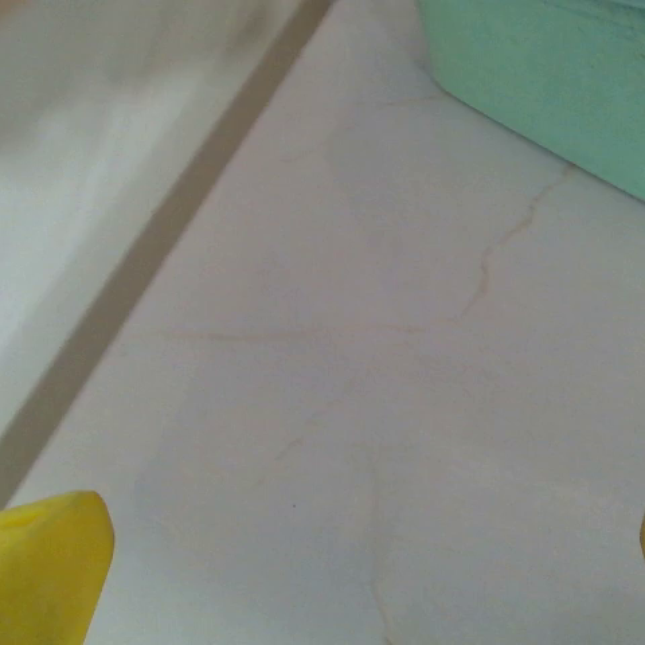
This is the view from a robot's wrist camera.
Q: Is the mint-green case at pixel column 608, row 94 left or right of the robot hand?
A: right
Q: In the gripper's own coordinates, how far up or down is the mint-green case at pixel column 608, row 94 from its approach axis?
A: up: 60 millimetres
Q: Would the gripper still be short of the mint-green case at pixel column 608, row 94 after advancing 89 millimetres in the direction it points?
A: yes
